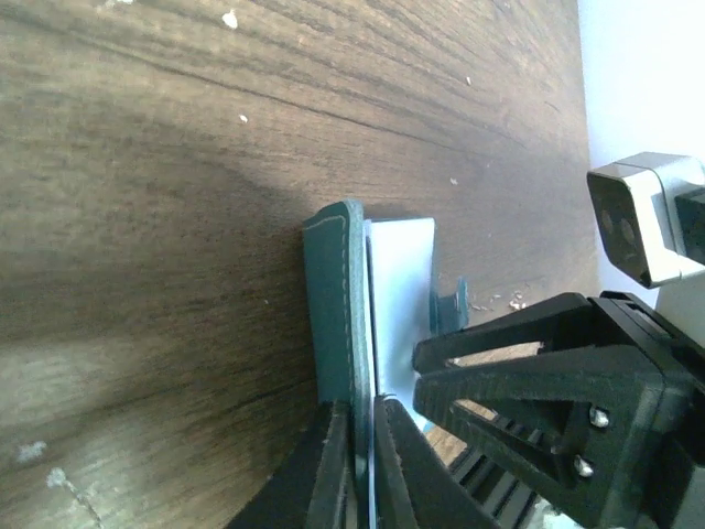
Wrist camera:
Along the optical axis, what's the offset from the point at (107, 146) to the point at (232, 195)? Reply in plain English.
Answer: 1.1 in farther.
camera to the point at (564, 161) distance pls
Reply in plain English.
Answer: Approximately 19.6 in.
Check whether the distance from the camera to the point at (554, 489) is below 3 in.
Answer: Nope.
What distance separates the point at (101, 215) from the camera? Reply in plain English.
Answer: Its depth is about 4.0 in.
